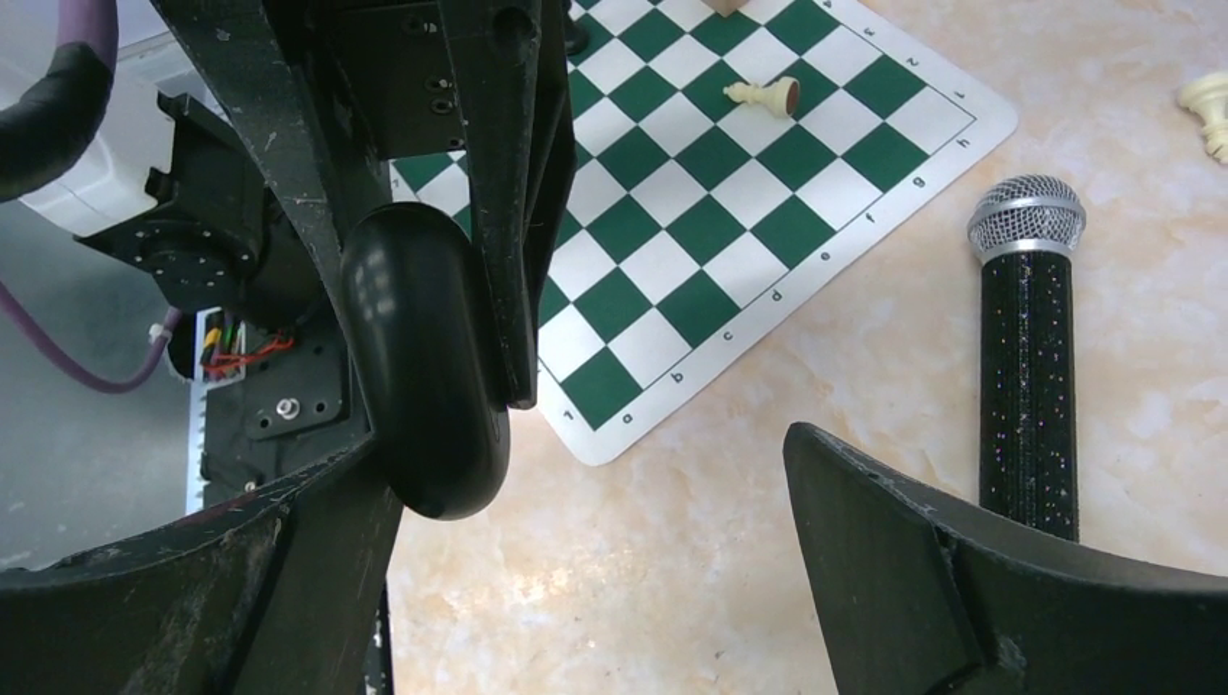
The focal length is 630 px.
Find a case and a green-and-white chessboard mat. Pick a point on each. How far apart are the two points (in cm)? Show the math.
Case: at (427, 377), depth ~ 12.0 cm
Green-and-white chessboard mat: at (681, 246), depth ~ 38.8 cm
Difference across the image ~ 10.4 cm
Depth difference = 38.8 - 12.0 = 26.8 cm
Straight-line distance = sqrt(difference across the image**2 + depth difference**2) = sqrt(10.4**2 + 26.8**2) = 28.7 cm
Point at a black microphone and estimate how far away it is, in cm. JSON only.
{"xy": [1028, 362], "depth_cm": 29.3}
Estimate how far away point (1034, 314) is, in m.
0.30
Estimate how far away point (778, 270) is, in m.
0.37
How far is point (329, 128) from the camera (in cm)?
12.6
